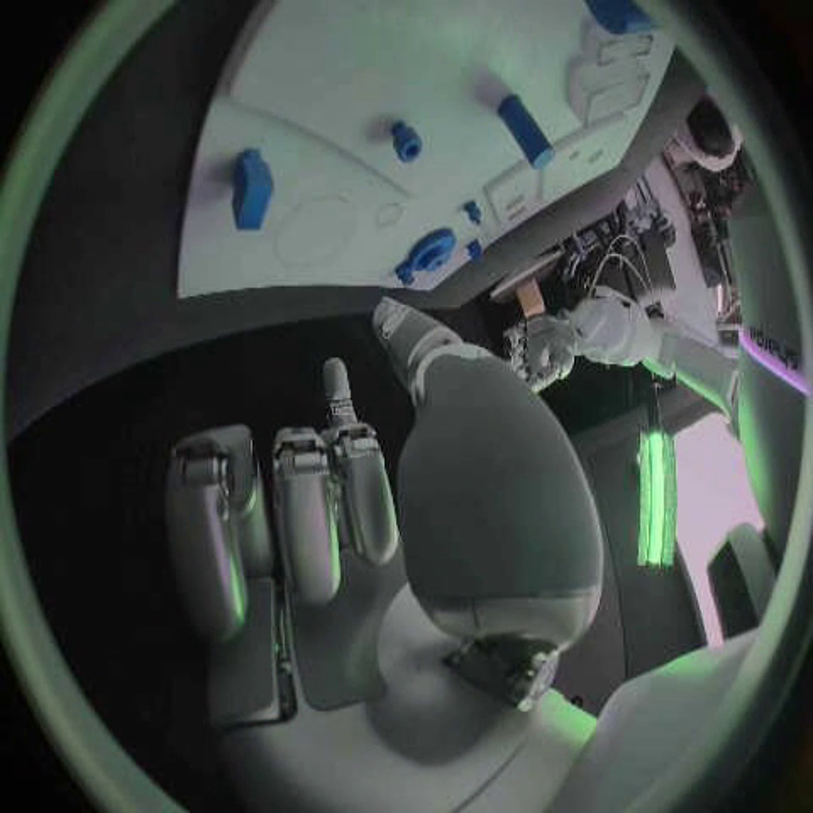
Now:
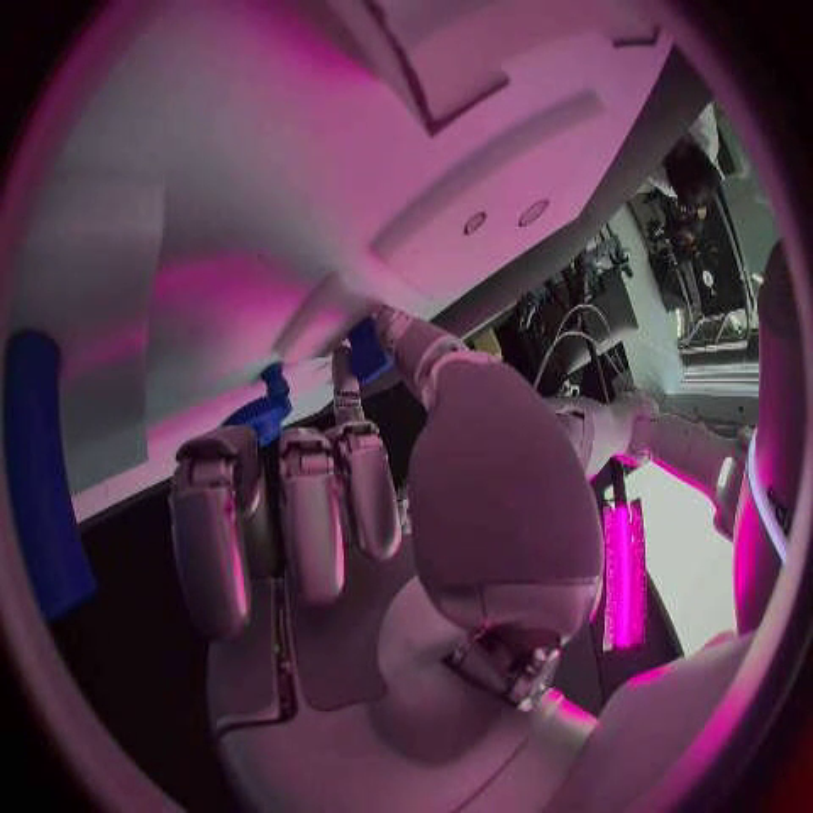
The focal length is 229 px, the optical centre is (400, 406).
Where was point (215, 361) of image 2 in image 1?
[473, 175]
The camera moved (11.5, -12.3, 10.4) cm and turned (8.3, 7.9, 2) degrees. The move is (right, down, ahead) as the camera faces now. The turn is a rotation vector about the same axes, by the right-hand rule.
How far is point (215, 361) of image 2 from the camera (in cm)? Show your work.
Match in image 1: (473, 175)
Lens distortion: too large to triangulate
Estimated depth ≈ 8.0 cm
